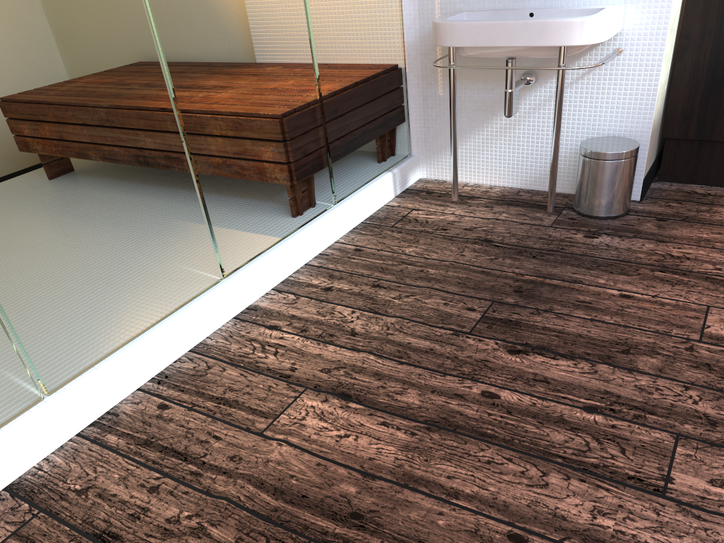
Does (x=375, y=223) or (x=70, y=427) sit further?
(x=375, y=223)

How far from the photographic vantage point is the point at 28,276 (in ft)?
4.81

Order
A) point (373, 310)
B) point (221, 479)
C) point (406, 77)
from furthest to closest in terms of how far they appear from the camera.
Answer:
point (406, 77) > point (373, 310) > point (221, 479)

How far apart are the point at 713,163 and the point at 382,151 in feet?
4.61

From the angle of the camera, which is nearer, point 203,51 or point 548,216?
point 203,51

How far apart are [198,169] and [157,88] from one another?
26cm

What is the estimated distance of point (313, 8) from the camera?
218 centimetres

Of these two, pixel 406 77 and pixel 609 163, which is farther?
pixel 406 77

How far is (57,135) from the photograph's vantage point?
146cm

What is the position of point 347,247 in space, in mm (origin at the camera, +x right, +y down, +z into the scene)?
(-58, -197, 2498)

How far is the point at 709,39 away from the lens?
2.43 meters

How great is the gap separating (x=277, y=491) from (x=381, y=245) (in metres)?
1.26

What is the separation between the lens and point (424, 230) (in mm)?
2567

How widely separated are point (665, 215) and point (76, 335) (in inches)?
85.6

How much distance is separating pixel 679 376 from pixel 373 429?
0.81 m

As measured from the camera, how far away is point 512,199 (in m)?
2.78

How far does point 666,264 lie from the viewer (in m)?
2.15

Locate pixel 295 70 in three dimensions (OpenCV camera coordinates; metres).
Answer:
(-0.23, -0.78, 2.16)

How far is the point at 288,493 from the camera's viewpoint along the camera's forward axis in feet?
4.68

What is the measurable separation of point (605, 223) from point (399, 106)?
1.04 m

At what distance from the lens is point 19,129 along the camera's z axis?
4.52 ft

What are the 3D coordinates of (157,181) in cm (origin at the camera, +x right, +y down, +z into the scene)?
(-57, -32, 173)

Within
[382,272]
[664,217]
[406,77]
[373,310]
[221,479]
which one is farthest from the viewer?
[406,77]
